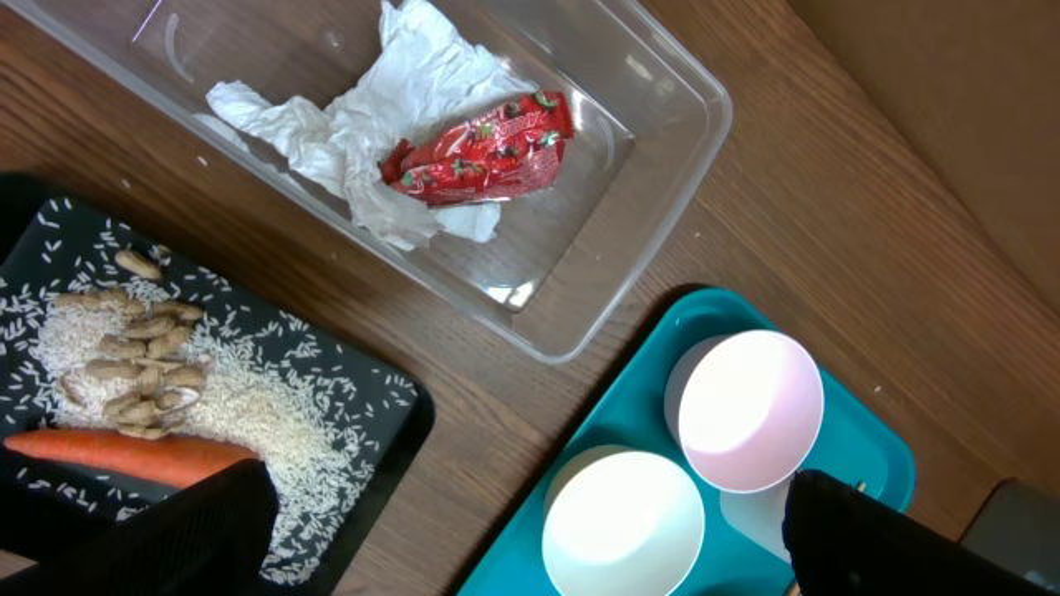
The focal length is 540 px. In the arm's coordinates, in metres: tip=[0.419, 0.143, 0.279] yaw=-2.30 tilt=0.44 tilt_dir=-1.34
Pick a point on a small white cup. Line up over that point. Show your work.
Small white cup: pixel (623, 504)
Where the gripper would land: (420, 308)
Gap right in the picture ≈ 0.149 m
Gap up in the picture ≈ -0.151 m
Picture right, in the arm's axes = (cos(yaw), sin(yaw)) = (cos(-2.30), sin(-2.30)) = (-0.666, -0.746)
Picture up, in the arm's axes = (-sin(yaw), cos(yaw)) = (0.746, -0.666)
Move = gap right × picture right + gap up × picture up = 0.149 × (-0.666, -0.746) + (-0.151) × (0.746, -0.666) = (-0.212, -0.011) m
Goal = tip + move = (0.419, 0.143) + (-0.212, -0.011) = (0.207, 0.132) m
Length of the move = √((-0.212)² + (-0.011)²) = 0.212 m
Lined up already (within 0.02 m)? 0.212 ≥ 0.02, so no
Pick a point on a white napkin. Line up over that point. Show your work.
White napkin: pixel (436, 80)
Where the gripper would land: (420, 308)
Gap right in the picture ≈ 0.008 m
Gap up in the picture ≈ 0.143 m
Picture right, in the arm's axes = (cos(yaw), sin(yaw)) = (cos(-2.30), sin(-2.30)) = (-0.666, -0.746)
Picture up, in the arm's axes = (-sin(yaw), cos(yaw)) = (0.746, -0.666)
Move = gap right × picture right + gap up × picture up = 0.008 × (-0.666, -0.746) + 0.143 × (0.746, -0.666) = (0.101, -0.101) m
Goal = tip + move = (0.419, 0.143) + (0.101, -0.101) = (0.520, 0.042) m
Length of the move = √(0.101² + (-0.101)²) = 0.143 m
Lined up already (within 0.02 m)? 0.143 ≥ 0.02, so no
